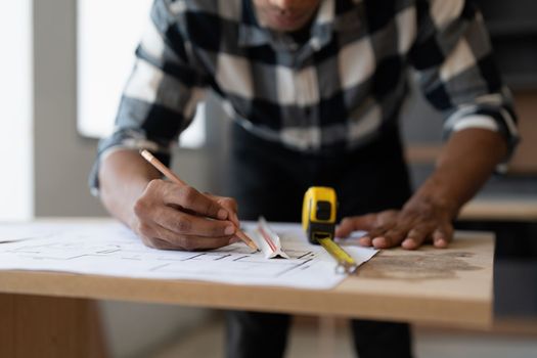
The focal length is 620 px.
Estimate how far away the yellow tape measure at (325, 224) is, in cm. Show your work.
Edge pixels: (320, 186), (345, 273)
Real size ~ 11.3 cm
Size in pixels = sqrt((345 - 320)**2 + (273 - 186)**2) = 91 px
Depth = focal length * real size / size in pixels = 620 * 11.3 / 91 = 77.0 cm
